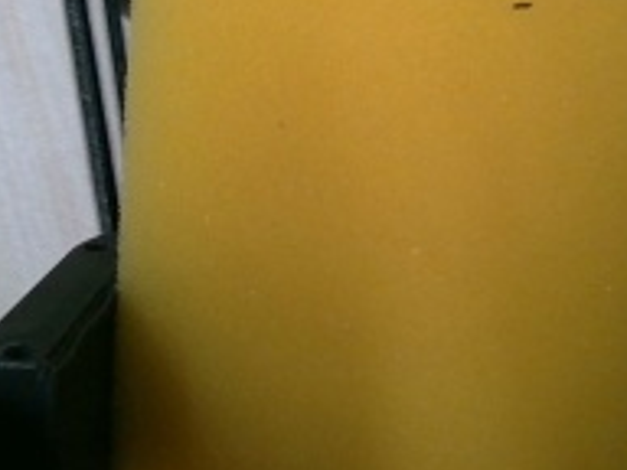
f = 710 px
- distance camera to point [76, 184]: 169 millimeters
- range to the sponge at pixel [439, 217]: 63 millimeters
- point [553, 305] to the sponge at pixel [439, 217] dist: 13 millimeters
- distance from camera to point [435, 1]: 62 millimeters
